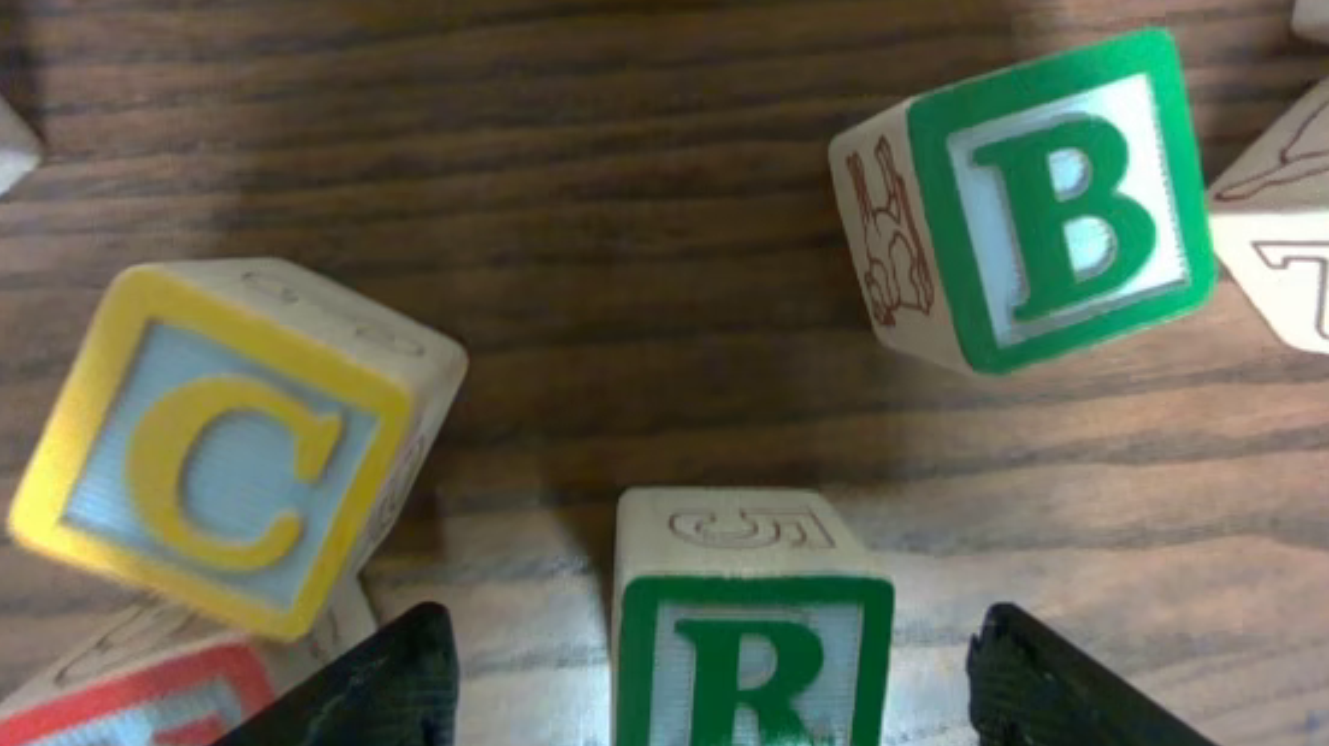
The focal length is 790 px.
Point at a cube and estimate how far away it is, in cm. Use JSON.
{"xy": [1022, 188], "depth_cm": 8.0}
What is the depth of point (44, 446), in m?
0.073
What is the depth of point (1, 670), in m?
0.104
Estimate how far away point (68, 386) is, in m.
0.072
